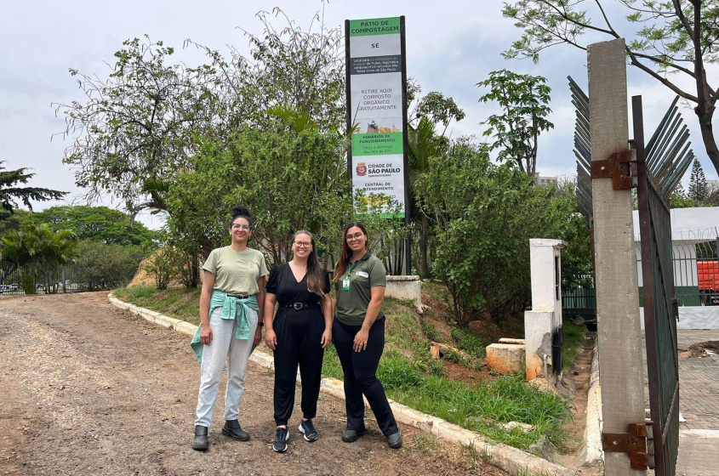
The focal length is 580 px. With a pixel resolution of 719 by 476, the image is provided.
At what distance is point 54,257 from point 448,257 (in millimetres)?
18307

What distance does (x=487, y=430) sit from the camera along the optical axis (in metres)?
4.82

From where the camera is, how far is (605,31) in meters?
15.6

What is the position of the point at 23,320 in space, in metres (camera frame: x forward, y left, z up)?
(11.23, 6.50, -1.59)

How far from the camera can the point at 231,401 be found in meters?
4.58

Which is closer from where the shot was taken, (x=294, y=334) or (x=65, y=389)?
(x=294, y=334)

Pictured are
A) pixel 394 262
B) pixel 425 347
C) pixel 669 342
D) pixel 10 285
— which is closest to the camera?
pixel 669 342

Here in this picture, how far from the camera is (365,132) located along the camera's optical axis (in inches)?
462

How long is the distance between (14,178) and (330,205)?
33623 millimetres

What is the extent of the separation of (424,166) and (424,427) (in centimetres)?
1109

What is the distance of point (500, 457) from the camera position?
4.34m

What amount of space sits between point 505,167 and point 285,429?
25.6ft

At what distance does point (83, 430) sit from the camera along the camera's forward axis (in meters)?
4.65

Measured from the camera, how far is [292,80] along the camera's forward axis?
15602 millimetres

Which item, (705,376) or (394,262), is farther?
(394,262)

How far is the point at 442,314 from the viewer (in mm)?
11555

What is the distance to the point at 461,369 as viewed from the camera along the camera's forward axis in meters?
8.48

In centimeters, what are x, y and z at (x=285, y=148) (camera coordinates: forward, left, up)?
(930, 119, 144)

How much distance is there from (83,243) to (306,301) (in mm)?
31803

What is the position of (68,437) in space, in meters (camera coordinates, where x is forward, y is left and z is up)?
(4.50, 2.26, -1.55)

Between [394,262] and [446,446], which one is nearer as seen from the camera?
[446,446]

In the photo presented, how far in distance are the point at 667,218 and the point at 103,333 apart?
8.79 meters

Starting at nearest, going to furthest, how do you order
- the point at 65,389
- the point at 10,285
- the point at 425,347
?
1. the point at 65,389
2. the point at 425,347
3. the point at 10,285
